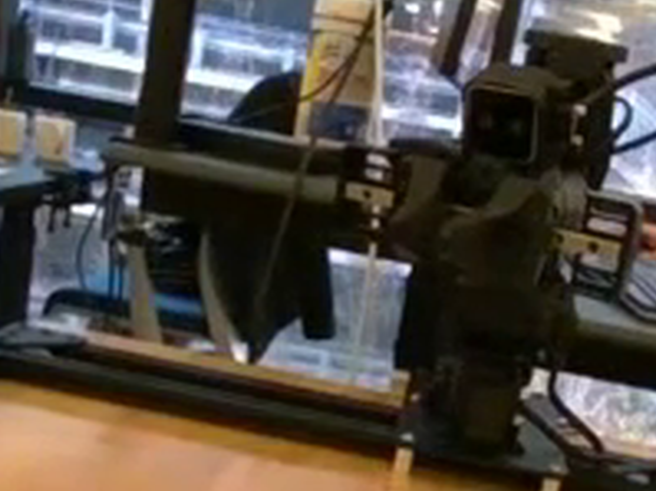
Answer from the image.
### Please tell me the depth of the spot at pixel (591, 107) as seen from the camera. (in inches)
Approx. 26.1 in.

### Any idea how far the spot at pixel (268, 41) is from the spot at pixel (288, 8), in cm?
Approx. 11.3 cm.

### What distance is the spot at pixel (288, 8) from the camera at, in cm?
Approx. 332.7 cm.

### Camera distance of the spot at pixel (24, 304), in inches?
Approx. 92.3 in.

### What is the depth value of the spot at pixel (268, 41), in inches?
Approx. 131.8 in.

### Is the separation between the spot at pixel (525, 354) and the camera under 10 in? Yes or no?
No.

